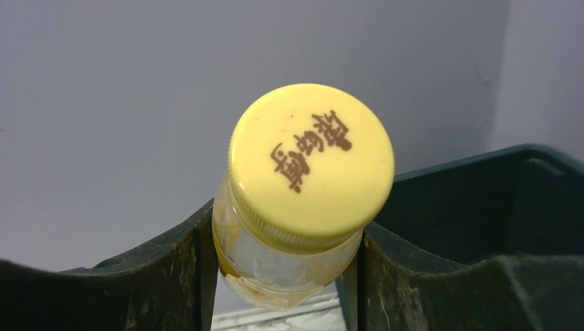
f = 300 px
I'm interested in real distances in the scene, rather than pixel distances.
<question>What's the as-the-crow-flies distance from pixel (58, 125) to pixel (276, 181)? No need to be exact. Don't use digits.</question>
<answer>Forty-five centimetres.</answer>
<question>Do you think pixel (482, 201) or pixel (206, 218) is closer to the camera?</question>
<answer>Pixel (206, 218).</answer>
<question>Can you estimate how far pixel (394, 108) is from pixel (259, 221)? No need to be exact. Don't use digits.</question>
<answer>Thirty-eight centimetres.</answer>
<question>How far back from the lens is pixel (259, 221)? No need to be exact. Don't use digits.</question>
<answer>Seven centimetres.</answer>
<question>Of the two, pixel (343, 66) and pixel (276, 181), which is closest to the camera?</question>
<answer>Pixel (276, 181).</answer>
